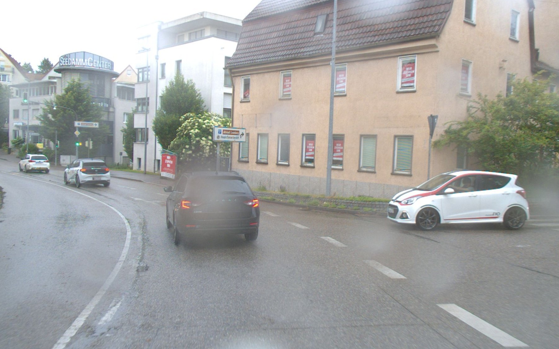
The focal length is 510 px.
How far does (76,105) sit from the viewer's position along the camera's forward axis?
67191mm

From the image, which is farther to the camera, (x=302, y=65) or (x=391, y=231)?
(x=302, y=65)

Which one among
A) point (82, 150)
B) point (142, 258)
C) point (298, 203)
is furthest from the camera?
point (82, 150)

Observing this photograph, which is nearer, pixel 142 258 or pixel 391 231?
pixel 142 258

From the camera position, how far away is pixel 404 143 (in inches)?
804

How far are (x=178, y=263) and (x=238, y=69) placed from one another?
20681mm

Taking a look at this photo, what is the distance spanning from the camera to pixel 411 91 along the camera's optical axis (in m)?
20.0

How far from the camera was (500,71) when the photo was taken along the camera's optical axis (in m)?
22.3

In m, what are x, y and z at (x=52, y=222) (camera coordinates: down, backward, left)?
(1.34, -14.85, 6.62)

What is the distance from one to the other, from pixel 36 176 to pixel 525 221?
3739 cm

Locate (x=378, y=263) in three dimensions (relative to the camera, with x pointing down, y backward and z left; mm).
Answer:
(1430, -8559, -1674)

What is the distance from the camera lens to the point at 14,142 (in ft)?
257

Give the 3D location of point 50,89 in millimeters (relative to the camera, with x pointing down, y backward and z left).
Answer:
(-12203, -76672, 34532)

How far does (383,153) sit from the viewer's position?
21037mm

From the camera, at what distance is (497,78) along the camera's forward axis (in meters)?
22.1

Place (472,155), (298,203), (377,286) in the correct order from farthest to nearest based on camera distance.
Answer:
(472,155) → (298,203) → (377,286)

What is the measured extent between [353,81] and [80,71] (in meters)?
60.0

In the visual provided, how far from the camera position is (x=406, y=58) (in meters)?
20.3

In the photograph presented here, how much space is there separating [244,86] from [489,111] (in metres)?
13.7

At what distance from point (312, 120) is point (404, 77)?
17.5 feet

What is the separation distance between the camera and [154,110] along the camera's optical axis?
49.6 meters

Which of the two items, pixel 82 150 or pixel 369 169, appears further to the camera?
pixel 82 150

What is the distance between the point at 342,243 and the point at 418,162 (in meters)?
10.2
